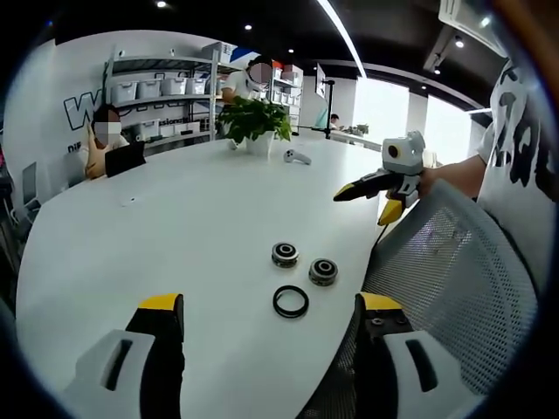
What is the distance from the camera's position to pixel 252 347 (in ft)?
0.538

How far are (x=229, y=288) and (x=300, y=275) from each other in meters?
0.105

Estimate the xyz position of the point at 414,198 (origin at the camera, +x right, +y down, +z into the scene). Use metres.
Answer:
(0.225, -0.024, 0.242)

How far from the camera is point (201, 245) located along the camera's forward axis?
1.001 ft

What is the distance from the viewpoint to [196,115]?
2.472 m

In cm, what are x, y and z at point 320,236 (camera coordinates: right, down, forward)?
(8.5, 4.7, 35.1)

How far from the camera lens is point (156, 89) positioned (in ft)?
4.645

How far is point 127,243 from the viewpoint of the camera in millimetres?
278

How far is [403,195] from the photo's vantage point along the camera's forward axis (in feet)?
0.783

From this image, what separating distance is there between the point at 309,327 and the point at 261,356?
68 millimetres

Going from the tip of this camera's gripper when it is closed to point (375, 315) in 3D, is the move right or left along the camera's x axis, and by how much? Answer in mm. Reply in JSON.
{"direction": "right", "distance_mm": 48}

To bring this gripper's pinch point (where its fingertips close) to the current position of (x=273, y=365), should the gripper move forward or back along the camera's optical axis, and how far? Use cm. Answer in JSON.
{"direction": "forward", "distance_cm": 3.1}

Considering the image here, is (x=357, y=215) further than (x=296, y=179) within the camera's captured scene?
No

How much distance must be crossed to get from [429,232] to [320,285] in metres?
0.189

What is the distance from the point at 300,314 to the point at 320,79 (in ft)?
7.377

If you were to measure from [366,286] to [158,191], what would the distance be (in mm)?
594

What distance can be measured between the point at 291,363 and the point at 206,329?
0.345 feet

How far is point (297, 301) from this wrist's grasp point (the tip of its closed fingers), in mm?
126

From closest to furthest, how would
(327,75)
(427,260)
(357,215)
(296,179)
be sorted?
(427,260) → (357,215) → (296,179) → (327,75)

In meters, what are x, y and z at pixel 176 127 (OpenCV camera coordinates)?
(-1.391, -1.191, 2.089)

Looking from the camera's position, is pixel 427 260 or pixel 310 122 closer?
pixel 427 260

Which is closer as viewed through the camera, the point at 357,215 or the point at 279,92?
the point at 357,215

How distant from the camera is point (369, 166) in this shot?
3.027 ft

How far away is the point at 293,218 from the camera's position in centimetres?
40.2

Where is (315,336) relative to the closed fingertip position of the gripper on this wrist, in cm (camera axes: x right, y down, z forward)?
(4.2, 8.7, 6.4)

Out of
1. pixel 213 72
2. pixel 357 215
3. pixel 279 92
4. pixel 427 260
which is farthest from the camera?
pixel 279 92

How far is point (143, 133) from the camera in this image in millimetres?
1630
